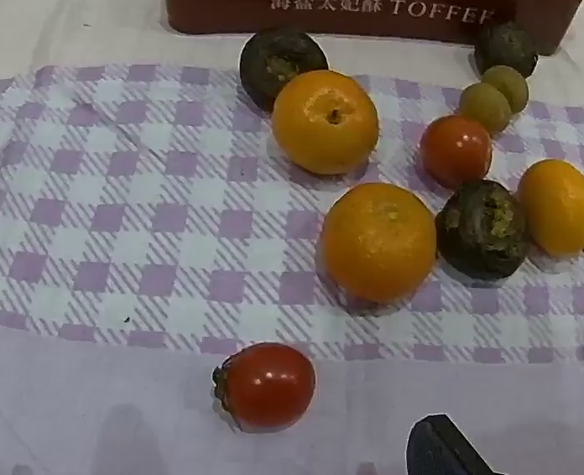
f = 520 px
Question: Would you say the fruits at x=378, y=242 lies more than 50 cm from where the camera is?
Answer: no

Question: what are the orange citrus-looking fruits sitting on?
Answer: They're on a purple and white checked cloth.

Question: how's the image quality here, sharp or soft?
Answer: It's a bit soft and low-res, with dull, muted lighting.

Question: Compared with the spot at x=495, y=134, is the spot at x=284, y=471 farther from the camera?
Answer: no

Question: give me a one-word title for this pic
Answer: Produce

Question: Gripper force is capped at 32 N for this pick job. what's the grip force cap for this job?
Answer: 32 N

